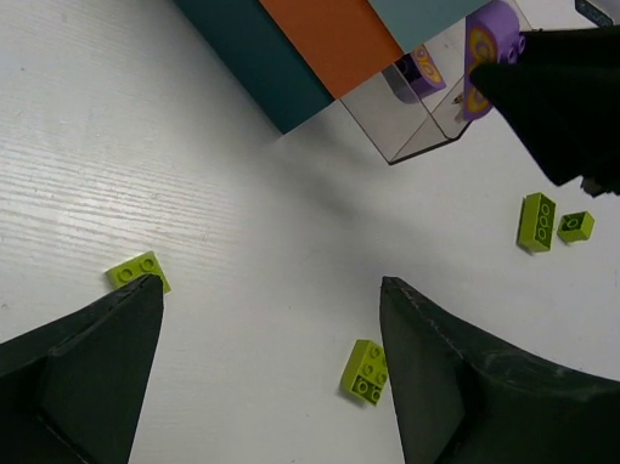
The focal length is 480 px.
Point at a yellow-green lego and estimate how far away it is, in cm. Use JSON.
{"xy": [364, 379], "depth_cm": 40.5}
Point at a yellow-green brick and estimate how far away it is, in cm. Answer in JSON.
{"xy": [536, 219], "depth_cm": 55.2}
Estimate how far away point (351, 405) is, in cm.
41.4
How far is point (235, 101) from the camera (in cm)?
40.5
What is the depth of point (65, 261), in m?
0.32
